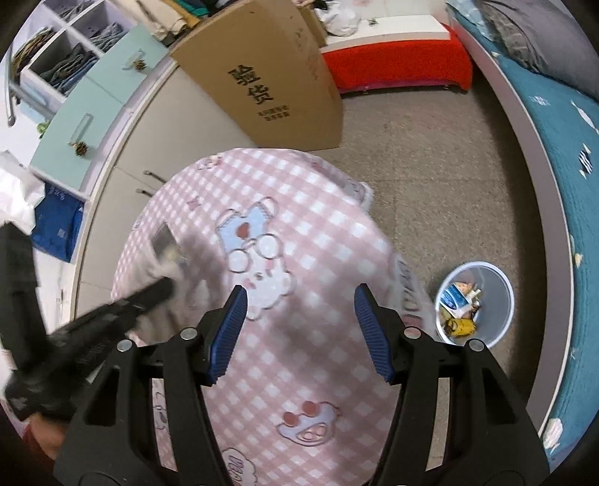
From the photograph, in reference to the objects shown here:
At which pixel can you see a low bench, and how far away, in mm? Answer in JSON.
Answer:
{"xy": [396, 63], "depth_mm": 859}

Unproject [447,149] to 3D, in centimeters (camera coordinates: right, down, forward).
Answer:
(67.6, -37.5, 86.7)

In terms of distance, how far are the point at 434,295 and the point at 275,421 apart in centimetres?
75.8

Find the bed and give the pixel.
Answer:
[554, 150]

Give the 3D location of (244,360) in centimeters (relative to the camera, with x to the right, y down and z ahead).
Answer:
(-5.7, 13.1, 20.0)

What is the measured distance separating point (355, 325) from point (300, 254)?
0.271 feet

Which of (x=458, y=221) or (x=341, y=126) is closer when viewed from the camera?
(x=458, y=221)

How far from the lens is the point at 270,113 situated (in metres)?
0.958

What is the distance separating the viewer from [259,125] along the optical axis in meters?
1.040

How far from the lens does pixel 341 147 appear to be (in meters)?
1.113

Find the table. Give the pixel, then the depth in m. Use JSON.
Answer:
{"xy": [299, 373], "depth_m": 0.174}

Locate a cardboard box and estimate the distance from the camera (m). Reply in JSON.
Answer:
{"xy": [269, 74], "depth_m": 0.743}

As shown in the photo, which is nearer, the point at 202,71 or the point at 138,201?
the point at 138,201

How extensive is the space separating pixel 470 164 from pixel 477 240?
0.352 meters

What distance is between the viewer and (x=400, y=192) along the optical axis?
908mm

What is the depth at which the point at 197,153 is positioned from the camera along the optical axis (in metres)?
0.868

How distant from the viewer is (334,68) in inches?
38.43

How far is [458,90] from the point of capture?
2.991 feet

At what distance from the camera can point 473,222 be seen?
730 mm

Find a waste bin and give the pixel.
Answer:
(498,300)

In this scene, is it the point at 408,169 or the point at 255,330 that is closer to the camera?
the point at 255,330

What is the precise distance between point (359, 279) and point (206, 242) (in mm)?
194
